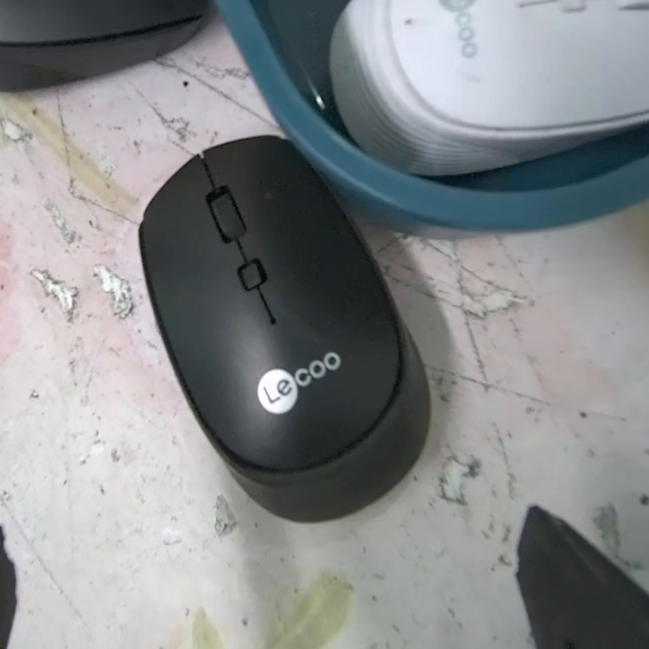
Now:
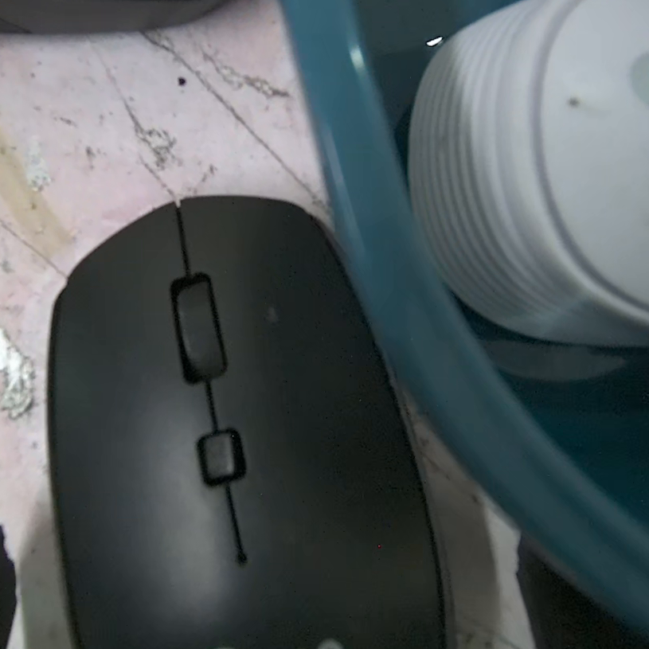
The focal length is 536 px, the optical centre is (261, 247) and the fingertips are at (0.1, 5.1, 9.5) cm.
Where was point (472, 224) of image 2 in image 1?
[371, 110]
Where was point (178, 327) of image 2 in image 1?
[214, 217]
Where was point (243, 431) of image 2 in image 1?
[262, 259]
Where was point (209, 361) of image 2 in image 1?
[235, 230]
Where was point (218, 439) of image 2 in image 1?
[249, 267]
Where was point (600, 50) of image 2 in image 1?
out of view
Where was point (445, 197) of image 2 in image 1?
[354, 99]
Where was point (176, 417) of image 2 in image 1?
[221, 261]
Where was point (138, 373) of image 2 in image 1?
[195, 246]
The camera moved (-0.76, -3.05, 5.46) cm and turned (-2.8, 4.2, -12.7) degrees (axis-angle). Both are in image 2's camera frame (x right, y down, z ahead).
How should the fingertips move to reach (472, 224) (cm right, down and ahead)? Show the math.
Same point in image 1: (371, 110)
Lens distortion: small, but non-square pixels can throw off triangulation
Estimated depth ≈ 8.8 cm
Right of the camera = (x - centre x) * depth / focal length = (472 - 261) * 8.8 / 536 = 3.5 cm
Down from the camera = (y - centre y) * depth / focal length = (224 - 247) * 8.8 / 536 = -0.4 cm
From the fingertips = (right, down, depth) - fingertips = (3.5, -0.4, 8.8) - (0.1, 5.1, 9.5) = (3.4, -5.5, -0.7) cm
Between the fingers? no
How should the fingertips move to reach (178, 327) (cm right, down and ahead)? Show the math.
Same point in image 1: (214, 217)
Lens distortion: small
Without the rotation = (214, 217) rotated by (2.8, -4.2, 12.7) degrees = (185, 176)
Shift in y = 176 - 327 = -151 px
Pixels from centre = 176 - 247 = -71 px
Depth = (focal length * move down - pixels from centre * move ahead) / shift = (536 * (-3.05) - (-71) * 5.46) / (-151) = (-1634.8 - (-387.66)) / (-151) = -1247.14 / (-151) = 8.3 cm
Right of the camera = (x - centre x) * depth / focal length = (178 - 261) * 8.3 / 536 = -1.3 cm
Down from the camera = (y - centre y) * depth / focal length = (327 - 247) * 8.3 / 536 = 1.2 cm
From the fingertips = (right, down, depth) - fingertips = (-1.3, 1.2, 8.3) - (0.1, 5.1, 9.5) = (-1.4, -3.9, -1.2) cm
Between the fingers? no
